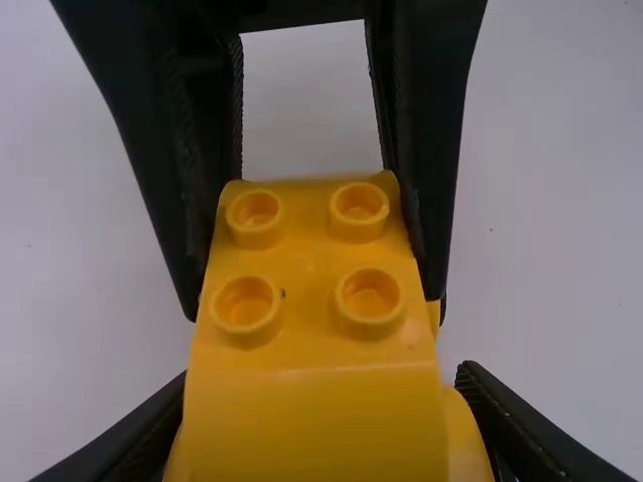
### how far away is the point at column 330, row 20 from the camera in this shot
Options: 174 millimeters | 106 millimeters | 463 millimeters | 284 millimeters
106 millimeters

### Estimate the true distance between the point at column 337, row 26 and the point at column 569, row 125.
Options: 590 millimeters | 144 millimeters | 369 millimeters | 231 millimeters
144 millimeters

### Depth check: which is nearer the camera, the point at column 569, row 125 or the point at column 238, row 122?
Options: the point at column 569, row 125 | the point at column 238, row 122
the point at column 238, row 122

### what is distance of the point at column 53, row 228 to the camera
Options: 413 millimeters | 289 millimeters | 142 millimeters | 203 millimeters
142 millimeters

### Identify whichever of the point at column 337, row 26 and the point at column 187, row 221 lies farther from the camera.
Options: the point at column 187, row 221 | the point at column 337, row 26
the point at column 337, row 26

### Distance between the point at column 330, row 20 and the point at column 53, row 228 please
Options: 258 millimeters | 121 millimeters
121 millimeters

